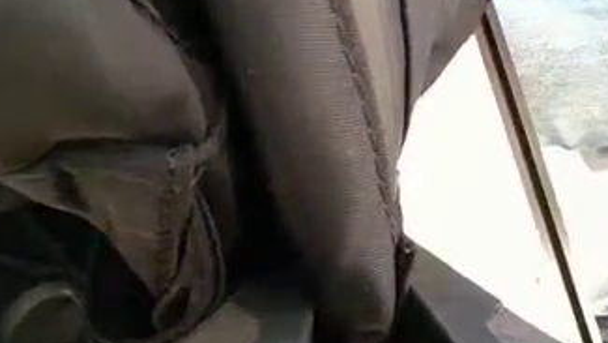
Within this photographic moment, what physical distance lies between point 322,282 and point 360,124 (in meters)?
0.021

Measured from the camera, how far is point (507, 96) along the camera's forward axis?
0.236 m

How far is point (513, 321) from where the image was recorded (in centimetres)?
6.9

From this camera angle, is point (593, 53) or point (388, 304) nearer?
point (388, 304)

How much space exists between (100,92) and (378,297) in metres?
0.043

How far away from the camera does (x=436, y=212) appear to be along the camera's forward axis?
0.199 m

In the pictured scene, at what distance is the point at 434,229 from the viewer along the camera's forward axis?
0.197 metres

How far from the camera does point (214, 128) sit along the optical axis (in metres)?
0.078

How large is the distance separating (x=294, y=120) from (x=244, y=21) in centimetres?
1.4

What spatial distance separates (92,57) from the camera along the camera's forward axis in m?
0.068

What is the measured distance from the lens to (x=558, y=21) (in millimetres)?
415

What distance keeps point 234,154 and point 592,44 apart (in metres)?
0.409

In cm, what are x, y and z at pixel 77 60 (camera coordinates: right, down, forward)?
(-2.6, -1.3, 6.8)

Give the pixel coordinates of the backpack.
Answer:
(45, 21)

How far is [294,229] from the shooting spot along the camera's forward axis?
80 mm

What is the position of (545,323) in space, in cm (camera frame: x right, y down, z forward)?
(8.7, 5.4, 22.5)
